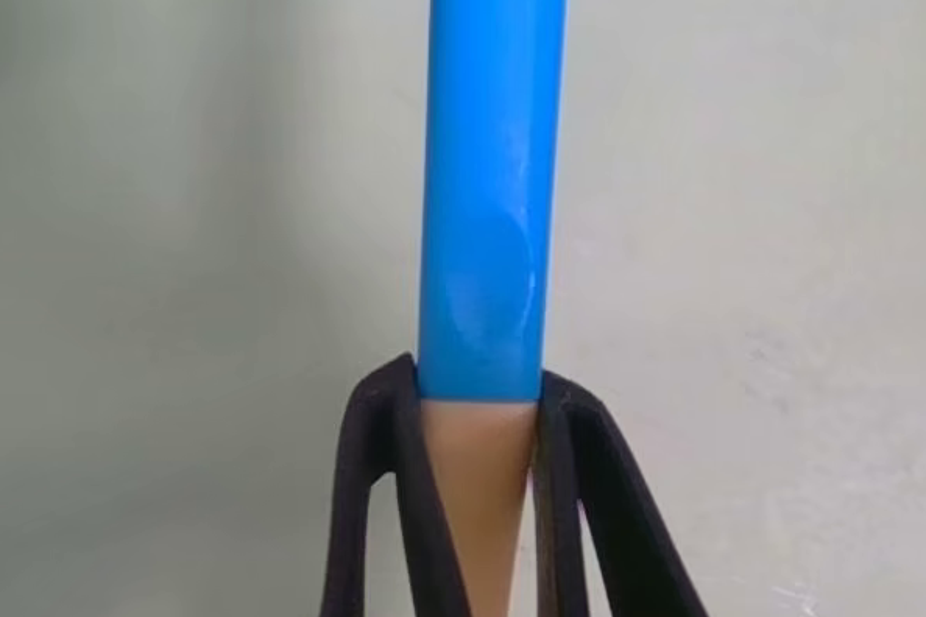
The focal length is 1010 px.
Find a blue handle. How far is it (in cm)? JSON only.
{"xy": [476, 133], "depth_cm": 11.8}
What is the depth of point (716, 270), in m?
0.185
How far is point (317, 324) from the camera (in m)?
0.187
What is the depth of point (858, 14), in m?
0.181
